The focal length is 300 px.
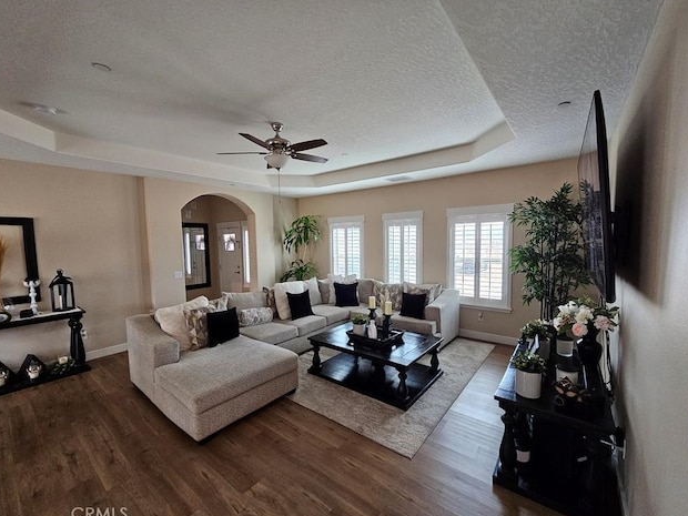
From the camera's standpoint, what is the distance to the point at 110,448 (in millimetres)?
2440

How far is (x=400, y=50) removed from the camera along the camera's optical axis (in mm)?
1998

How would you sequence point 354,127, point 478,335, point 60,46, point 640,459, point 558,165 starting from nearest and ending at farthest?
point 640,459 → point 60,46 → point 354,127 → point 558,165 → point 478,335

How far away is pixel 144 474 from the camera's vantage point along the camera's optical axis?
2.18 metres

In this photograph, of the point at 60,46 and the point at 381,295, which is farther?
the point at 381,295

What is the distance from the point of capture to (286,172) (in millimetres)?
5768

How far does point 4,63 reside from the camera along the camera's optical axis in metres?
2.07

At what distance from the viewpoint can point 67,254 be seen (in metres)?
4.16

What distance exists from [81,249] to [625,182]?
6.10 m

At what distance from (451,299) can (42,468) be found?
15.8 ft

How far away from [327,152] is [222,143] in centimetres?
143

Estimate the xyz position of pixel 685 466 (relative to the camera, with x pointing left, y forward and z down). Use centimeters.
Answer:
(-109, 95, 67)

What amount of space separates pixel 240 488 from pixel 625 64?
145 inches

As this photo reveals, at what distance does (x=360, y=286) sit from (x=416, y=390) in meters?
2.71

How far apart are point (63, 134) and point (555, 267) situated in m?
6.13

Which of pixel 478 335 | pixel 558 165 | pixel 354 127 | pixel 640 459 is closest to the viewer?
pixel 640 459

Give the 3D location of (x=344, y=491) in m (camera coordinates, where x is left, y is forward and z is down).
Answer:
(-0.01, 2.02, 1.57)

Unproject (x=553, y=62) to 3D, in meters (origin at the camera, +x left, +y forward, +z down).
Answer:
(-1.28, 1.81, -1.19)

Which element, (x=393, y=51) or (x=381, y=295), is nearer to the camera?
(x=393, y=51)

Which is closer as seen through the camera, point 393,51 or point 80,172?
point 393,51

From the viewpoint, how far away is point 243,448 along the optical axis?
95.5 inches

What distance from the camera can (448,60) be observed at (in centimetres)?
212

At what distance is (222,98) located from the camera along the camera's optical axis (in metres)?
2.65
